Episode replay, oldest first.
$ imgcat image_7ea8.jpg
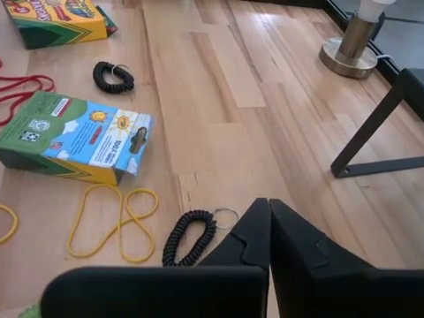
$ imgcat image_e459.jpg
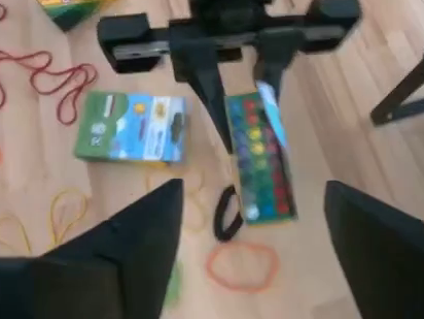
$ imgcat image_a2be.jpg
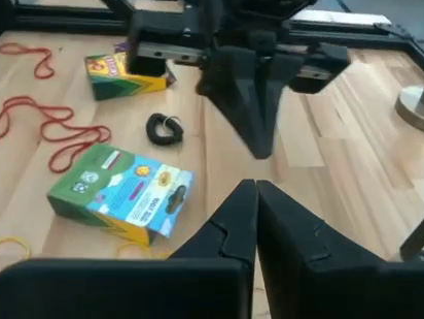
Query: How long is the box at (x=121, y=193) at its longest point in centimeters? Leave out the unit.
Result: 11.2
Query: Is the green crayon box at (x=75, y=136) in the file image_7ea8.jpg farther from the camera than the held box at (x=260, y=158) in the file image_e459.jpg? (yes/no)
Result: Yes
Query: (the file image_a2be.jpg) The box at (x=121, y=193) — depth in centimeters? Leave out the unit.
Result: 29.3
